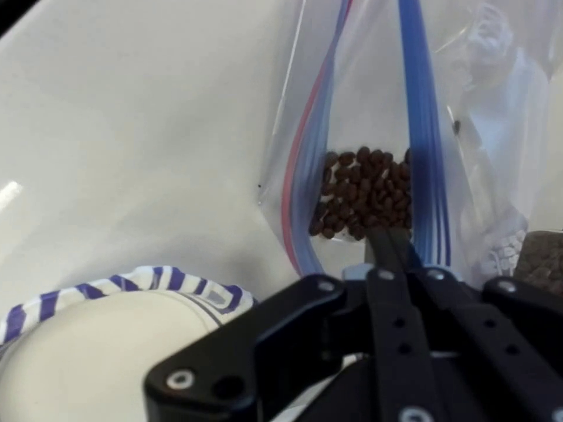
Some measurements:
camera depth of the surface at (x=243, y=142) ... 21 centimeters.
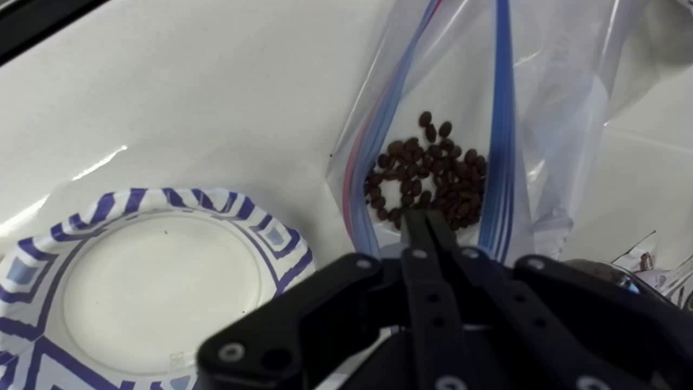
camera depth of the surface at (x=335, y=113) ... 22 centimeters.
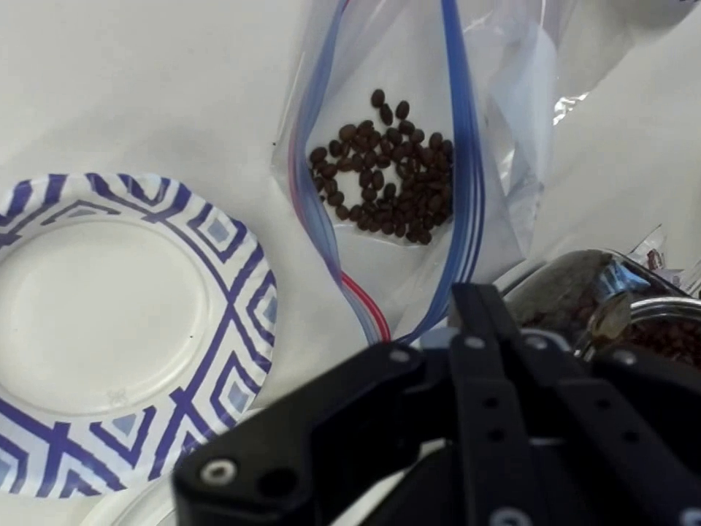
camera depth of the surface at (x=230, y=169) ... 27 centimeters.
